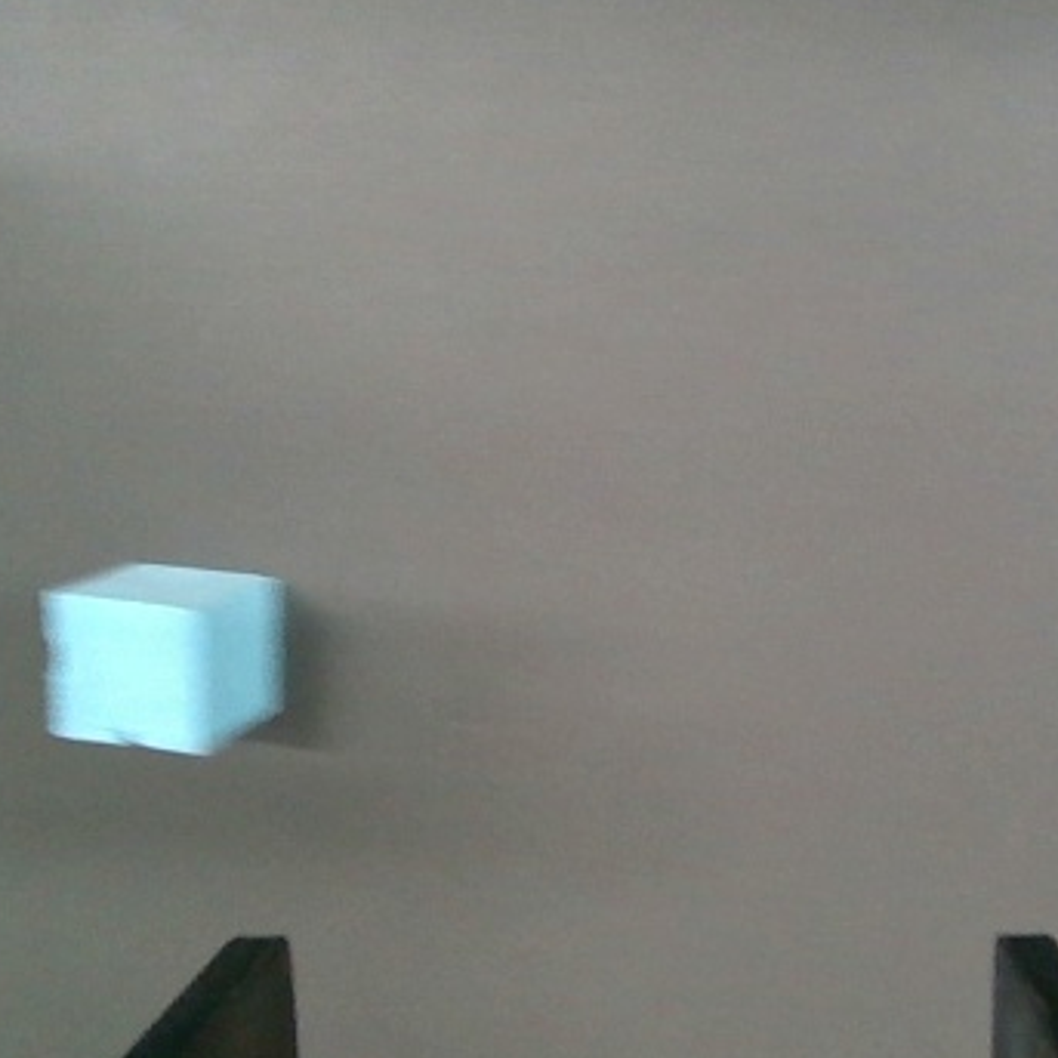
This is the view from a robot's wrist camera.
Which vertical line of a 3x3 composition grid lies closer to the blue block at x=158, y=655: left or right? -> left
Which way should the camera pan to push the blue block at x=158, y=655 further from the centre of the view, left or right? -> right
